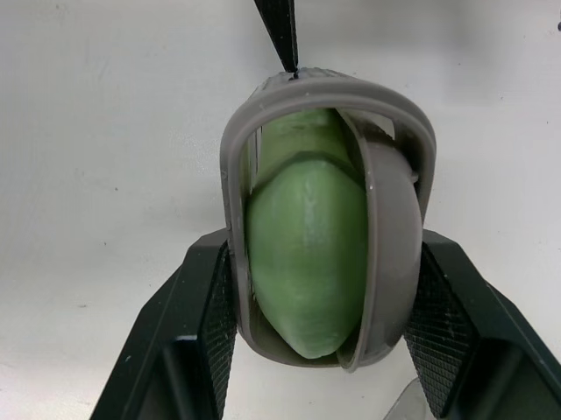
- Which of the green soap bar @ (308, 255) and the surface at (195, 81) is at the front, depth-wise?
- The green soap bar @ (308, 255).
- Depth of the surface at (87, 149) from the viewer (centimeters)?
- 12.1 centimeters.
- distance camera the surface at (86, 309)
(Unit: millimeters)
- 127 millimeters.
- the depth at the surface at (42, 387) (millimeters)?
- 129 millimeters.
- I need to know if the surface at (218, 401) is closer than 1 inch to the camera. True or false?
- False.
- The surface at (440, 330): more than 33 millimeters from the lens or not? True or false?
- True.
